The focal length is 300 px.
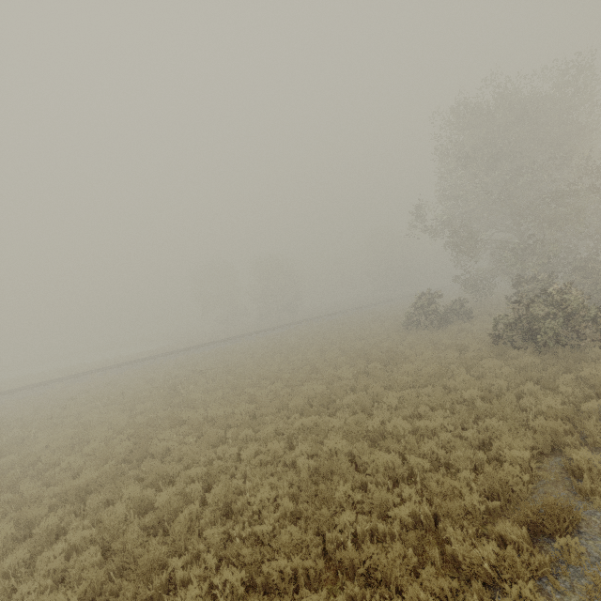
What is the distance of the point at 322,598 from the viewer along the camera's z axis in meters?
4.30

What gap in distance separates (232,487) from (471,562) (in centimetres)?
528

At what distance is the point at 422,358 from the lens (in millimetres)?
15266

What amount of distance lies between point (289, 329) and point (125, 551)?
30923 mm

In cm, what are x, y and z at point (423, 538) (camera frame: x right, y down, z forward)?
(222, 431, 545)

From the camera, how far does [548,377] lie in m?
10.7

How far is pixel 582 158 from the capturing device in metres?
18.4

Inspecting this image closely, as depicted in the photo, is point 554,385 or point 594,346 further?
point 594,346

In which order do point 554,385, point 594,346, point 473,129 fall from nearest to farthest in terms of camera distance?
point 554,385
point 594,346
point 473,129

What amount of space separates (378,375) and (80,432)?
42.6 ft

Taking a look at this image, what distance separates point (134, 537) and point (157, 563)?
2.53 feet

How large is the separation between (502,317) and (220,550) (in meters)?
15.5

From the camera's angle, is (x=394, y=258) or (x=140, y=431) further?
(x=394, y=258)

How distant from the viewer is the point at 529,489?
577 centimetres

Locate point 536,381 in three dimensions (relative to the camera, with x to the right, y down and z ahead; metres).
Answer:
(7.99, 2.75, 10.16)

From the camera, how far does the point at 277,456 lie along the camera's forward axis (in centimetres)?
855

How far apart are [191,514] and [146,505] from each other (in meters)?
1.27

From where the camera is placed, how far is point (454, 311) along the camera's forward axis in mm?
23359

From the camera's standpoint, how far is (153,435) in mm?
11531

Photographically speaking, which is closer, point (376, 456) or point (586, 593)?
point (586, 593)

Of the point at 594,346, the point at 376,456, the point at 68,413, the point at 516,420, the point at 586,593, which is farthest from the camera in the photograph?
the point at 68,413

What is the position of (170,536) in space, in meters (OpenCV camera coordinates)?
(-2.75, 5.00, 6.36)
